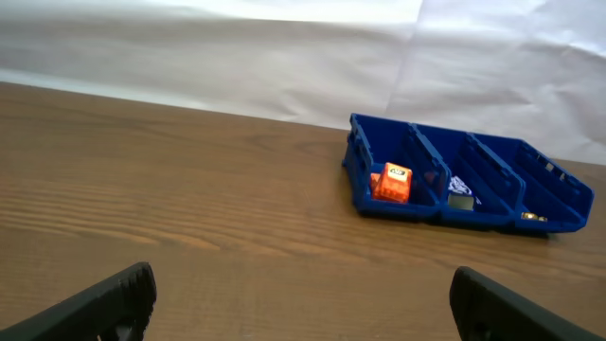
In the photo, the orange candy seen at (392, 189) is found to the right of the gripper.
The distance separating the blue tray seen at (518, 184) from the fingertips is 398 mm.
The distance from the camera to the orange candy seen at (392, 189) is 385 mm.
